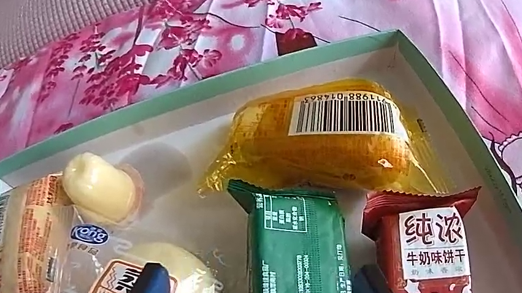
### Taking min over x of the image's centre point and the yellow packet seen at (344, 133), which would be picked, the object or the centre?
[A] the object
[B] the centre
[B] the centre

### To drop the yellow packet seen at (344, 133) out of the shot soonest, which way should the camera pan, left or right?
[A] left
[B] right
[A] left

